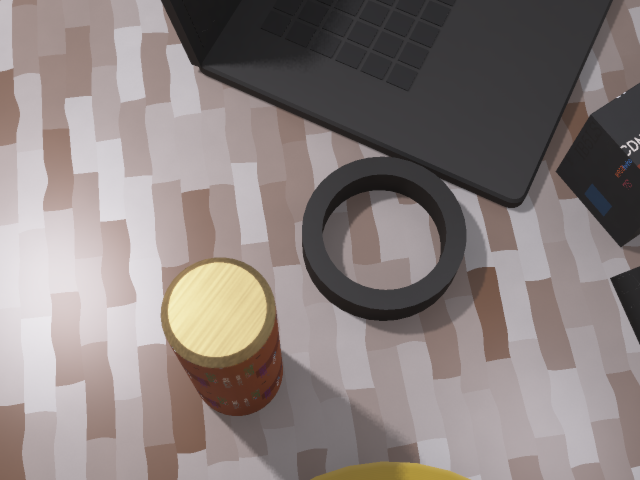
If you measured straight from the can at (225, 334) to the spot at pixel (363, 370) with a ruler, what would you get (centimeters)? Just the number.

15

What's the camera depth reading for the can at (225, 334) (centimeters)? Just the number.

39

depth of the spot at pixel (141, 318)
I need it in centimeters. Just the number.

53

Give the depth of the spot at pixel (363, 370) relative to the camera. I need it in centimeters. Just the number.

52

How far into the scene is the spot at pixel (628, 242), counting from the camera (centimeters)? Just the number.

55

